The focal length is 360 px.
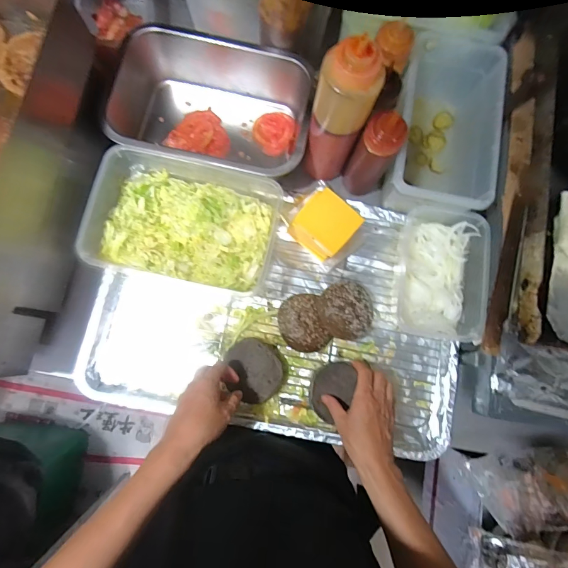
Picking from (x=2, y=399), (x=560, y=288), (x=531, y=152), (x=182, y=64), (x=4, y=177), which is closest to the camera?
(x=4, y=177)

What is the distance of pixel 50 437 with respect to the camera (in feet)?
3.63

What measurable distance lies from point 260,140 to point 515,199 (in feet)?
1.39

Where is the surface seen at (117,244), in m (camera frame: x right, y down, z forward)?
(-0.247, -0.058, 0.532)

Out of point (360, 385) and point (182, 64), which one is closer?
point (360, 385)

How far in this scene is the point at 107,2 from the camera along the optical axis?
0.63 meters

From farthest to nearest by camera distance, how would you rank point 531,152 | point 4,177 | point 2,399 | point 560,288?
point 2,399, point 531,152, point 560,288, point 4,177

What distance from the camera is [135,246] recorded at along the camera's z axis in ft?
1.77

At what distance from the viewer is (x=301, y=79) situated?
0.58m

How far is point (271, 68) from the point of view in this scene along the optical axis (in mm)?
590

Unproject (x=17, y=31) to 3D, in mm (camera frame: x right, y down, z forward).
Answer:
(-347, -329, 467)

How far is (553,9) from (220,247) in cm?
61.8

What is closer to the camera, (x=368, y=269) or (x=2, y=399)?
(x=368, y=269)

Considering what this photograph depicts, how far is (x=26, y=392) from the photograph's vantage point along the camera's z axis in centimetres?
120.0

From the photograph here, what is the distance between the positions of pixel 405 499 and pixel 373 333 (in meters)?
0.25

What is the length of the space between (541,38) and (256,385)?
0.69 meters

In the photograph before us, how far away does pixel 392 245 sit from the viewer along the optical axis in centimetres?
61.8

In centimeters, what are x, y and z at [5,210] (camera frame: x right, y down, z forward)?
(-30.3, -8.0, 39.0)

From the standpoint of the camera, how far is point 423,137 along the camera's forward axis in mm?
644

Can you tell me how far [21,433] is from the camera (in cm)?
112.8

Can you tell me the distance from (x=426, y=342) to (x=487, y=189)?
10.05 inches

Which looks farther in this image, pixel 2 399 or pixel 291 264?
pixel 2 399

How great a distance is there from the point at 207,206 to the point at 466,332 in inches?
17.74
